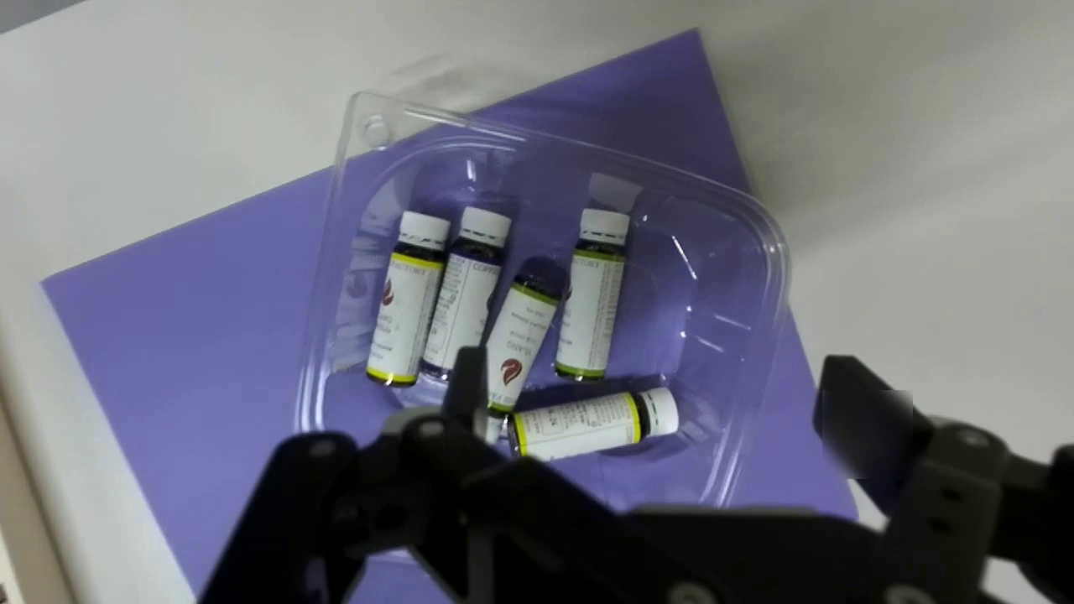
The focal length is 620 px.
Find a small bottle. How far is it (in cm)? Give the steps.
Location: (576, 429)
Opposite edges: (509, 441), (676, 408)
Size in pixels = √((676 - 509)² + (441 - 408)²) = 170 px
Real size ≈ 8.2 cm
Distance = focal length · real size / size in pixels = 620 · 8.2 / 170 = 29.9 cm
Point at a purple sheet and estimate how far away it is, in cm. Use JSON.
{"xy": [180, 309], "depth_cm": 29.3}
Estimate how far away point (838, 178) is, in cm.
30.1
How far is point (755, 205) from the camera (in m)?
0.299
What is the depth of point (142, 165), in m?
0.285
